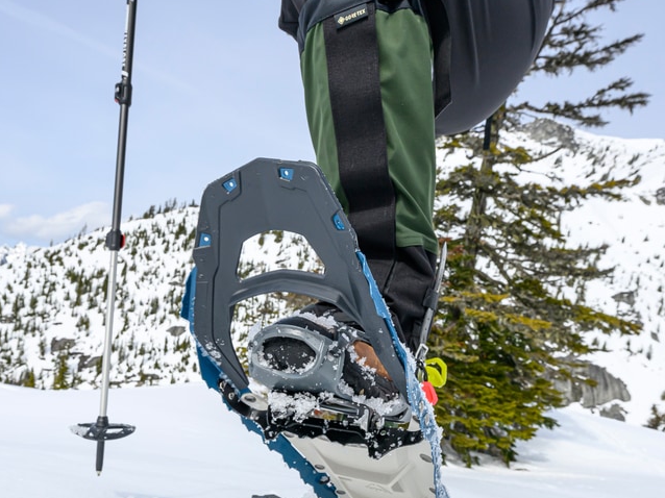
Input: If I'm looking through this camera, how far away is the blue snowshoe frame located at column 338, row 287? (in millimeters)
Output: about 804 millimeters
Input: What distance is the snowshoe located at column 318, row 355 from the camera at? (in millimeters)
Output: about 787 millimeters
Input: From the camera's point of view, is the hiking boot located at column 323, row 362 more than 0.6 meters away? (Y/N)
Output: Y
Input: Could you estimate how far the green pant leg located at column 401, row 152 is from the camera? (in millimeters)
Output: about 845 millimeters
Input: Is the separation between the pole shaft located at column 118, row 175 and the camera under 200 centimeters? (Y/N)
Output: Y
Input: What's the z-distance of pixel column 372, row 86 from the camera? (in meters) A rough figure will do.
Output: about 0.83 meters
